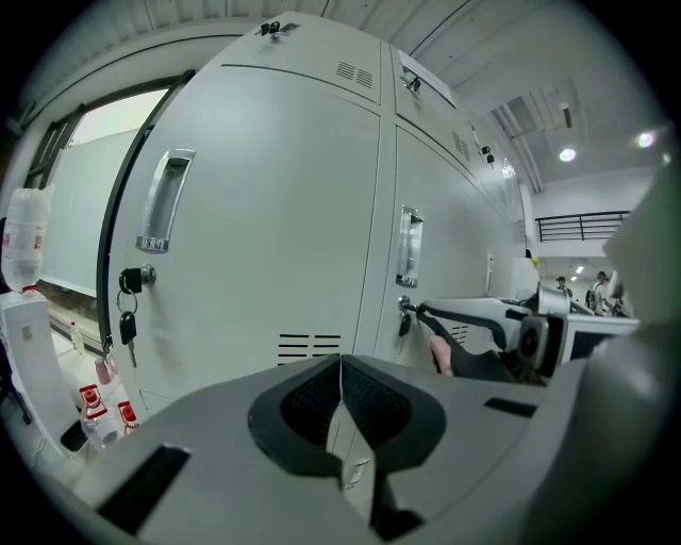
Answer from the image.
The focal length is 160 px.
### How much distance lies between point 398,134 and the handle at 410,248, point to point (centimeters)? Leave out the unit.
18.6

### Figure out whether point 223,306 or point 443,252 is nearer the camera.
point 223,306

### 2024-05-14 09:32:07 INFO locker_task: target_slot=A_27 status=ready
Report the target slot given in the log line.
The target slot is A_27.

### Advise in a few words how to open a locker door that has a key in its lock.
Turn the key, then pull gently.

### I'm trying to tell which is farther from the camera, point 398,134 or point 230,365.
point 398,134

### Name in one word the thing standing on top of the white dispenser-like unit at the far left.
Bottle

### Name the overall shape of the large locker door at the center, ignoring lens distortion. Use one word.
Rectangle

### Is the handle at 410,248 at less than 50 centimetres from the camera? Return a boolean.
True

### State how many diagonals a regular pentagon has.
Five diagonals

